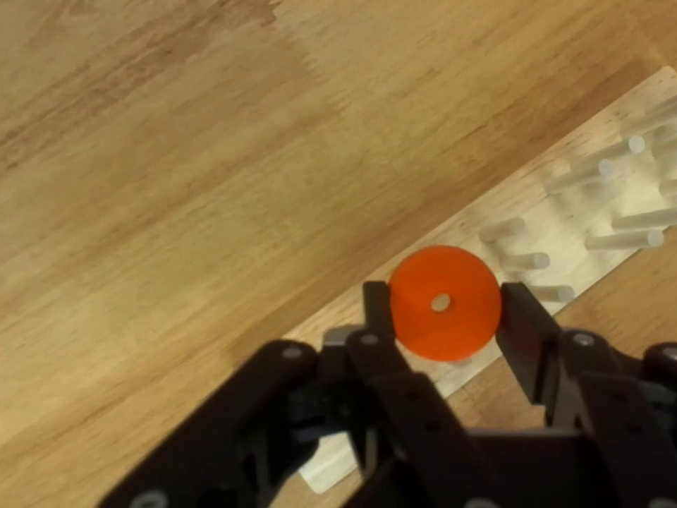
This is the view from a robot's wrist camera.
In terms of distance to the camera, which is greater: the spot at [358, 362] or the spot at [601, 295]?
spot at [601, 295]
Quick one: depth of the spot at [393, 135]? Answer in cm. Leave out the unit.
21
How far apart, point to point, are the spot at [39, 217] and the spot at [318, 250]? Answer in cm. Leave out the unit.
10
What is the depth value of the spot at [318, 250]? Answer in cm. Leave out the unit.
20
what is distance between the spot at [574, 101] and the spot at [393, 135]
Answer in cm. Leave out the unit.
8
